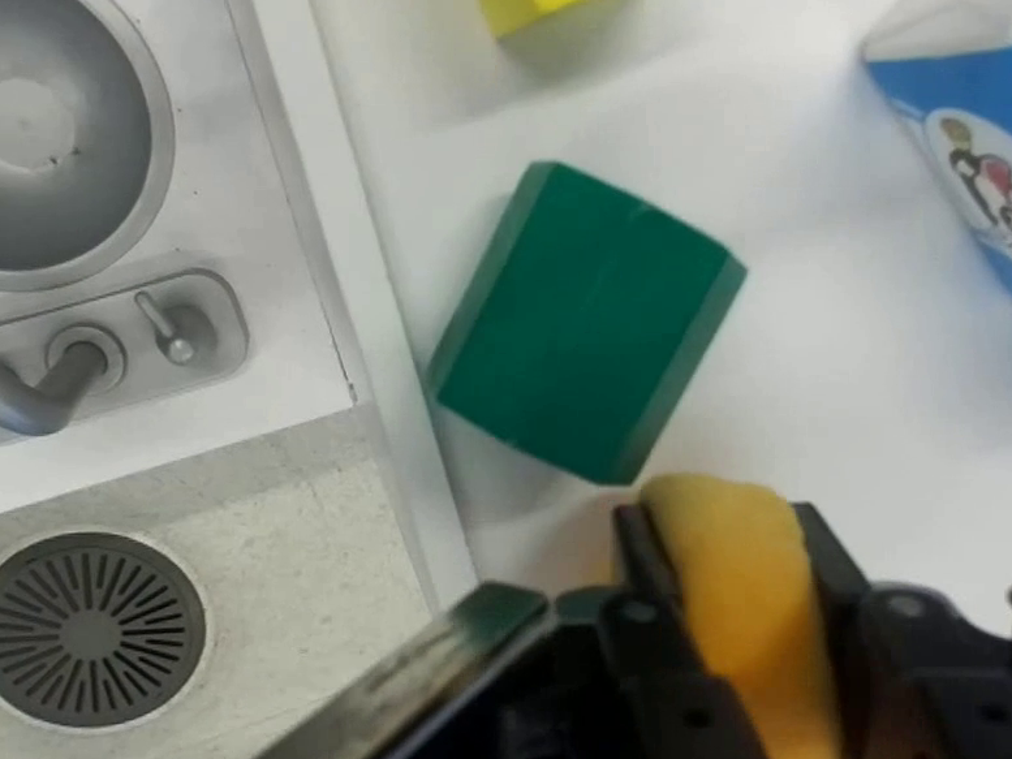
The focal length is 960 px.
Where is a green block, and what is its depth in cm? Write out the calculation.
Position in the image: (606, 284)
Endpoints: (519, 448), (646, 203)
Size in the image = sqrt((646 - 519)^2 + (448 - 203)^2) = 276 px
Actual size ≈ 4.0 cm
Distance = focal length * actual size / size in the image = 960 * 4.0 / 276 = 13.9 cm
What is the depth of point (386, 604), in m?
1.030
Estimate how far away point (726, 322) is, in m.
0.183
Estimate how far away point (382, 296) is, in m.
0.160
